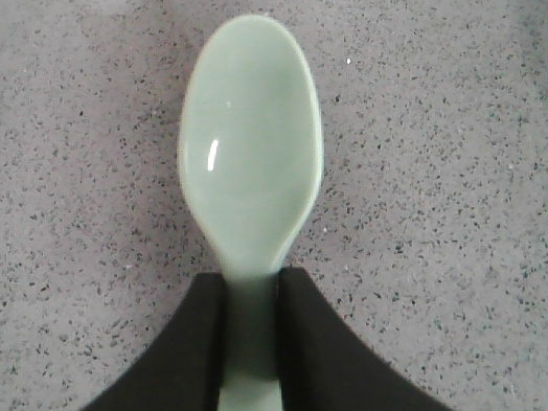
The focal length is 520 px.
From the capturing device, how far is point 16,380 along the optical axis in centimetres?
24.6

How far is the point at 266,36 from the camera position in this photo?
0.127 m

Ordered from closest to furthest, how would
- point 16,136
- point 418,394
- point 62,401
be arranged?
point 418,394
point 62,401
point 16,136

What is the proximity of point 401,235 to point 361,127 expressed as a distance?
0.205ft

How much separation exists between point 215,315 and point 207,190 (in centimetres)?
3.6

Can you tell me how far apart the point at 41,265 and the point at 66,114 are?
8.4cm

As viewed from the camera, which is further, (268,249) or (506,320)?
(506,320)

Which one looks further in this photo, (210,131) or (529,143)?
(529,143)

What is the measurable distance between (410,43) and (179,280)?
18.5 cm

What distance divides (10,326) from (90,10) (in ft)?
0.604

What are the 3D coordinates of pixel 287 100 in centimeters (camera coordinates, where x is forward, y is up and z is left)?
(12.6, 2.6, -0.3)

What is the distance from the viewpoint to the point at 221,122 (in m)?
0.127

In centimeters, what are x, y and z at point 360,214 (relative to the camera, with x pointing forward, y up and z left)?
(27.0, -0.5, -4.4)

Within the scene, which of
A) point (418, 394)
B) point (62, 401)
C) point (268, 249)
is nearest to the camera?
point (418, 394)

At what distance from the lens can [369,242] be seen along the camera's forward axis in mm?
266

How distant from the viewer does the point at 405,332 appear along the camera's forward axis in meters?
0.254

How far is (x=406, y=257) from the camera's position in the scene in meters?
0.264

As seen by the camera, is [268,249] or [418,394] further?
[268,249]

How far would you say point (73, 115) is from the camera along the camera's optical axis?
283 millimetres

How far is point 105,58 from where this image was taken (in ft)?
0.963

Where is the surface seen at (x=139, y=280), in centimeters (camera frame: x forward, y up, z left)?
(25.9, -3.8, 6.7)

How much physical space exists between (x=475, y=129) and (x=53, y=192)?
0.228m

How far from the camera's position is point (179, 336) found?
89 mm
